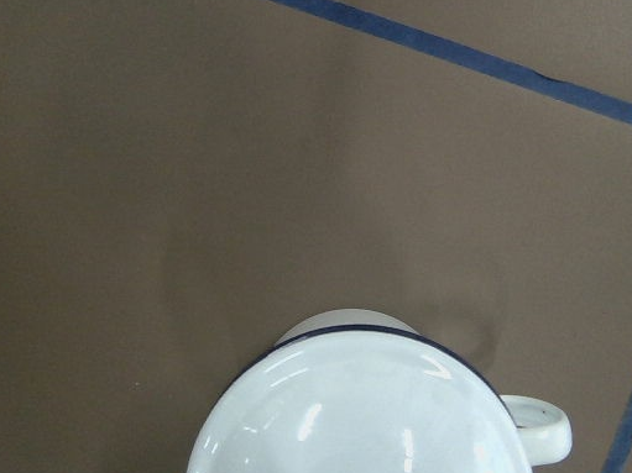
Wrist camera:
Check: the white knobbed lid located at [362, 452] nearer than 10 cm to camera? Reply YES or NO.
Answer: NO
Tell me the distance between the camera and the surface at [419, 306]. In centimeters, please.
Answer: 28.1
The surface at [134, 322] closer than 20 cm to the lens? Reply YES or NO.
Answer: NO
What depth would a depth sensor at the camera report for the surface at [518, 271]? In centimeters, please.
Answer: 27.9
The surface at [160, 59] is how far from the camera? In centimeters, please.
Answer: 28.7
